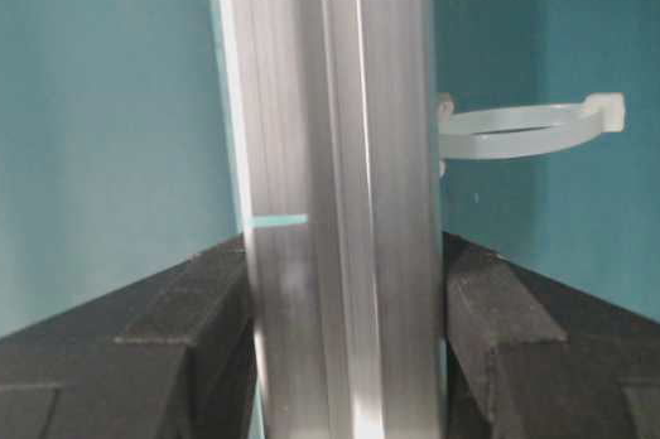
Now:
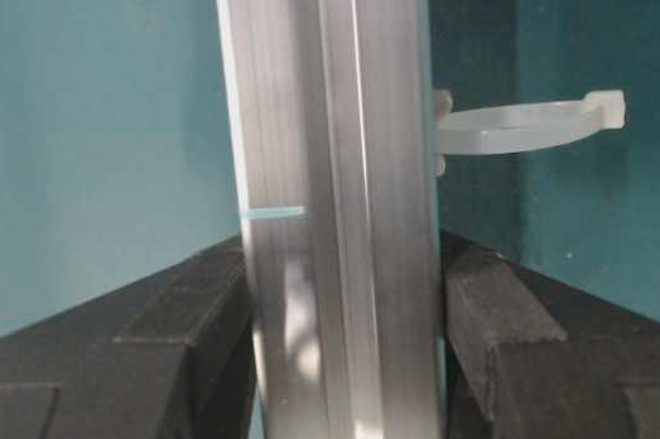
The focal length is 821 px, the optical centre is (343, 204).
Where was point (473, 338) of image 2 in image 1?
on the gripper
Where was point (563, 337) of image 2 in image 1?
on the gripper
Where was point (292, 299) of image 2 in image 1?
moved
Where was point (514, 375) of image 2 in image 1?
on the gripper
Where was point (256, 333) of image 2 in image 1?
moved
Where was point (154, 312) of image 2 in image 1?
on the gripper
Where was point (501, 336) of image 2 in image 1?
on the gripper
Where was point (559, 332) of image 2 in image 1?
on the gripper
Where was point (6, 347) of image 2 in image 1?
on the gripper
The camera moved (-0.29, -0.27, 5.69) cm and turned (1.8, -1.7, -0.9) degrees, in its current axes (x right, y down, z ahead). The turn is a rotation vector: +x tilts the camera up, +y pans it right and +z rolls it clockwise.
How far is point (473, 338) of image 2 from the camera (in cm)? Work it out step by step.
In image 1: it moves with the camera, so can't triangulate
Depth ≈ 10.4 cm
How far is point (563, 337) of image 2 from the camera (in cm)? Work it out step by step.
In image 1: it moves with the camera, so can't triangulate
Depth ≈ 9.2 cm
